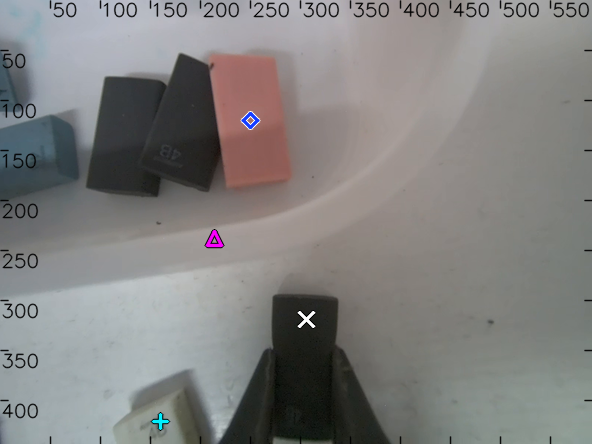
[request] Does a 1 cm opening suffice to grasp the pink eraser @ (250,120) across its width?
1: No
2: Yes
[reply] 1
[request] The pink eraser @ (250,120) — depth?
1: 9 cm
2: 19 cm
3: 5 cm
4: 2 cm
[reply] 1
